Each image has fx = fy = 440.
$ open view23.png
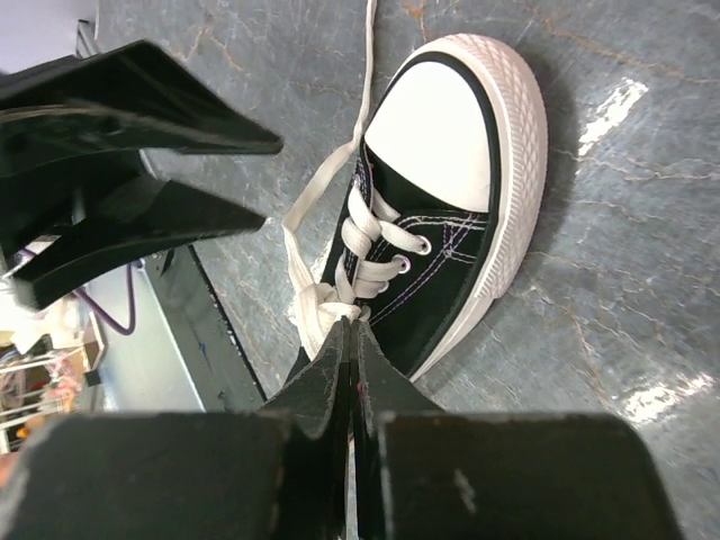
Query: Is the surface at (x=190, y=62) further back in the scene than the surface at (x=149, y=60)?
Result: yes
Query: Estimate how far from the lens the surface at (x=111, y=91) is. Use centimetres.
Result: 18.9 cm
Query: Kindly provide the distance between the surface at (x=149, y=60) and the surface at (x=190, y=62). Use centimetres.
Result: 21.5 cm
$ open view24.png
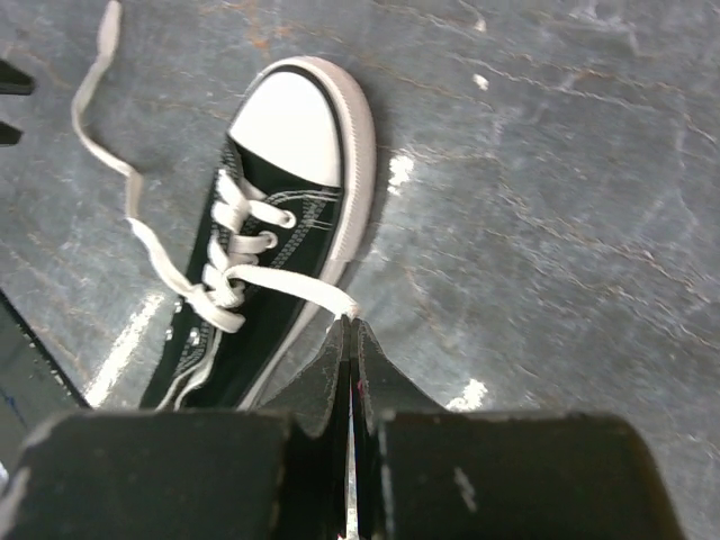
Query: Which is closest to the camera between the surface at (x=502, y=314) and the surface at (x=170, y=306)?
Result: the surface at (x=502, y=314)
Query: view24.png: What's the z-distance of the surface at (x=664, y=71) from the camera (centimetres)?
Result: 18.9 cm
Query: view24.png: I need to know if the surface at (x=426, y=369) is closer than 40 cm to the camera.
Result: yes
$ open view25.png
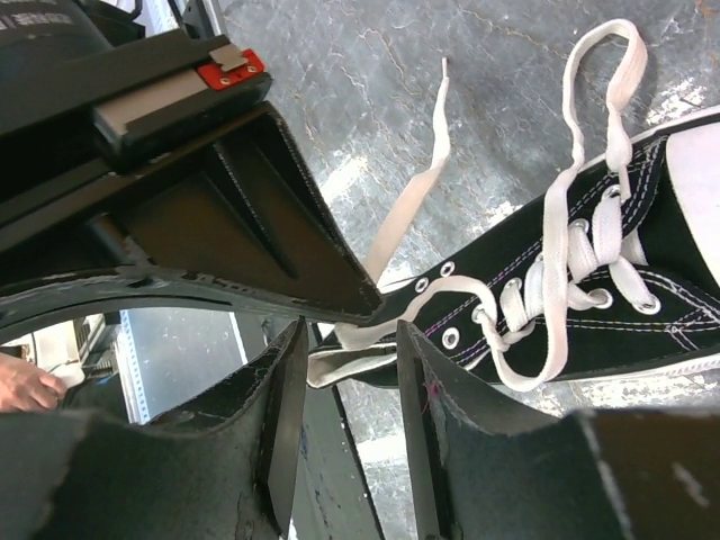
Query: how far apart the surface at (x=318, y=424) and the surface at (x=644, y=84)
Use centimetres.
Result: 31.6 cm
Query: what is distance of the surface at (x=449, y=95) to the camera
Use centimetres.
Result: 25.5 cm
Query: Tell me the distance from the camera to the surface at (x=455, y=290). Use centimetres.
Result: 20.7 cm
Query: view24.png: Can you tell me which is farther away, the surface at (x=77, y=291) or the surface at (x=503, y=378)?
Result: the surface at (x=77, y=291)
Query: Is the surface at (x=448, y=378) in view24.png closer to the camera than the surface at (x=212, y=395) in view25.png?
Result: no
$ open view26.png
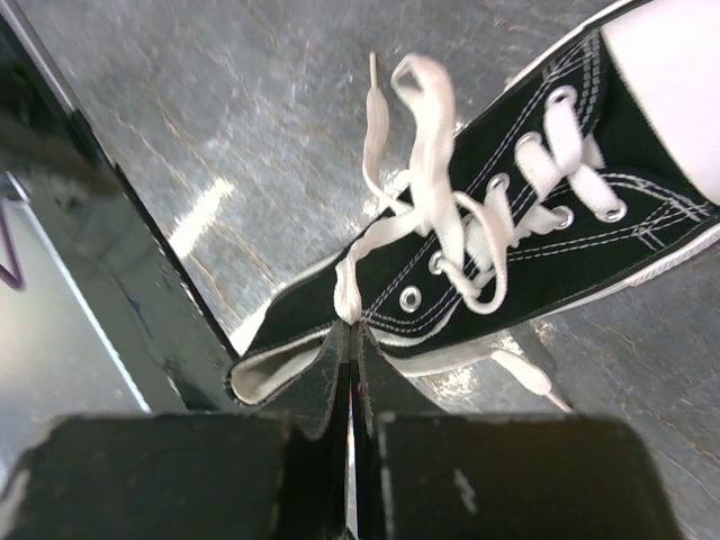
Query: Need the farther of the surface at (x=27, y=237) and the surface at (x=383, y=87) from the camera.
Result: the surface at (x=27, y=237)
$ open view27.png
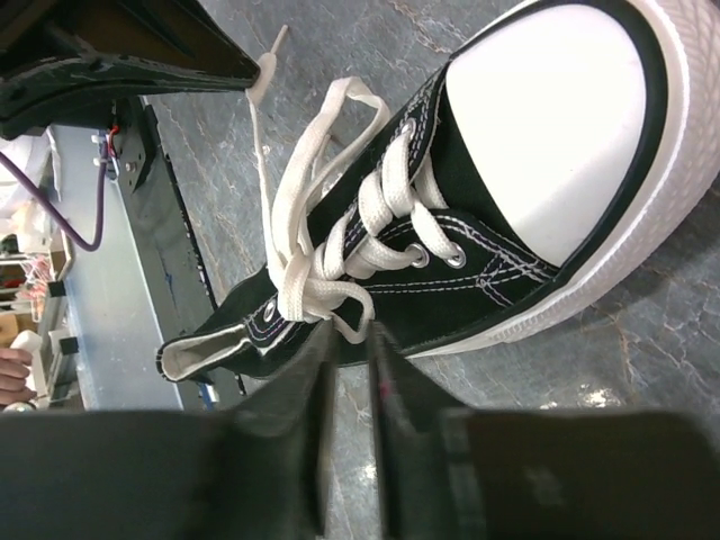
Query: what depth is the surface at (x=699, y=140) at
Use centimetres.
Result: 9.4 cm
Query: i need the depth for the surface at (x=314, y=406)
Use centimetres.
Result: 8.1 cm
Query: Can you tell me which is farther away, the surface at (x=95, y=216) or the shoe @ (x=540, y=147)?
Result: the surface at (x=95, y=216)
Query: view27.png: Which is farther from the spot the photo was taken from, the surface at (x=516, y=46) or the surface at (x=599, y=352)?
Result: the surface at (x=599, y=352)
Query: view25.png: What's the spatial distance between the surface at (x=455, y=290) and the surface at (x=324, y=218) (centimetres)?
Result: 8.4 cm
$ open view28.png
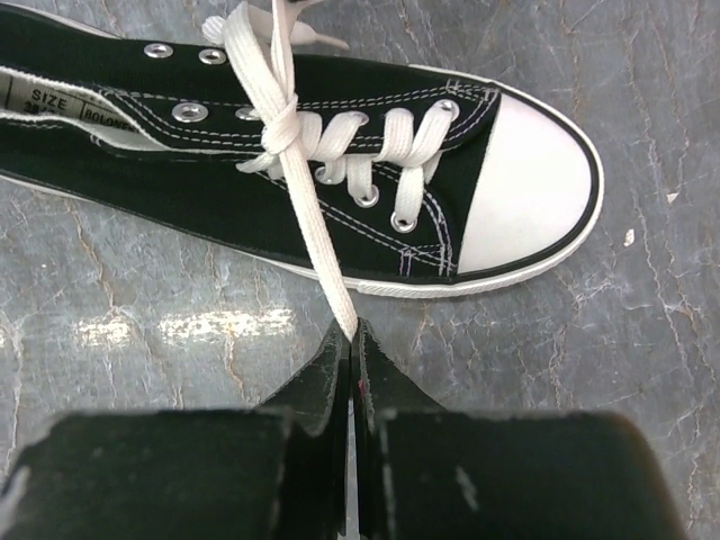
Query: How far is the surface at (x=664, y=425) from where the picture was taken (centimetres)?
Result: 21.0 cm
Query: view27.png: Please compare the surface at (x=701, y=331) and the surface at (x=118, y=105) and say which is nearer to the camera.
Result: the surface at (x=701, y=331)
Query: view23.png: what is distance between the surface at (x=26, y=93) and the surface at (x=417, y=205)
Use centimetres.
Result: 14.9 cm
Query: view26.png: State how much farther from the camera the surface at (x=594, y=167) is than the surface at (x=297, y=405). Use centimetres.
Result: 6.5 cm
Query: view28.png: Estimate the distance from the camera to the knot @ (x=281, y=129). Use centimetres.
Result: 12.3 cm
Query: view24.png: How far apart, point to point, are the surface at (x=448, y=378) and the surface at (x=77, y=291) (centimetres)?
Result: 28.9 cm
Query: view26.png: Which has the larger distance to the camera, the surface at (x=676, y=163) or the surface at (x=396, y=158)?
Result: the surface at (x=396, y=158)
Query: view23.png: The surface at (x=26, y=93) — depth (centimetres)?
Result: 15.5 cm
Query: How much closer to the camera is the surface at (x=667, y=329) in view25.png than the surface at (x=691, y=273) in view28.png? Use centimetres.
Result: 4.7 cm
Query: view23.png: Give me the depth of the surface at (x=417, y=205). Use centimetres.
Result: 17.8 cm
